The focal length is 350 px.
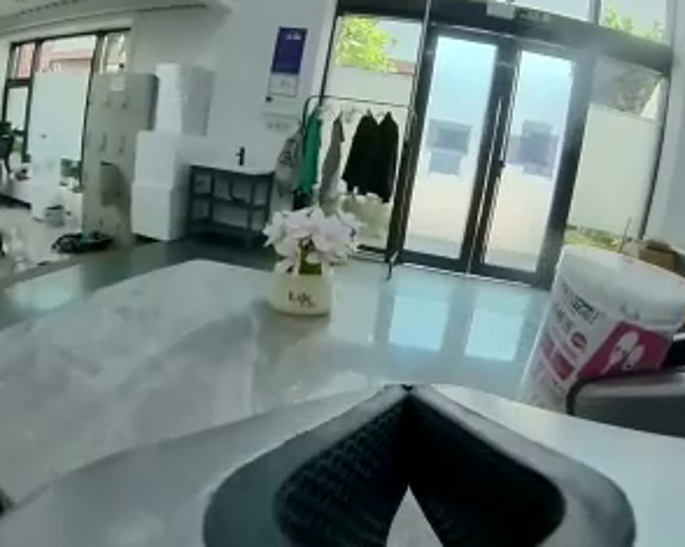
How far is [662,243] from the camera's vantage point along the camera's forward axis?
238.0 cm

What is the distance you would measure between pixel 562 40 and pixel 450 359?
11.498ft

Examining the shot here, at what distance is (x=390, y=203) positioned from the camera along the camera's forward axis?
331.0 centimetres

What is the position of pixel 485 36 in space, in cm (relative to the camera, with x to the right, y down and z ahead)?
(130.1, -222.6, 266.1)

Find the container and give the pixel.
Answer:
(604, 317)

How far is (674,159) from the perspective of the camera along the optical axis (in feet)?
7.437

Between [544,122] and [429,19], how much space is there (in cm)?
148.2

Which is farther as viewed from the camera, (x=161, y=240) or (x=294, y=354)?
(x=161, y=240)

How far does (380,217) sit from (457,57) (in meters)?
1.745

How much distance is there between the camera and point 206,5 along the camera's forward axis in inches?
115.36

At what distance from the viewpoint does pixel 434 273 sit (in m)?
3.343

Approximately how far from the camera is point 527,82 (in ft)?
8.815

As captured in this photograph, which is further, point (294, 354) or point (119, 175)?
point (119, 175)

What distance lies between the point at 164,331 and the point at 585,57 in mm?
3803

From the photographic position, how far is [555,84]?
2.618 meters

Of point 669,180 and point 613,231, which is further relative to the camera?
point 613,231

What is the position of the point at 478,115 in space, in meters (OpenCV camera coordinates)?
(1.253, -1.472, 2.904)

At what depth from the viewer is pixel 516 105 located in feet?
9.128
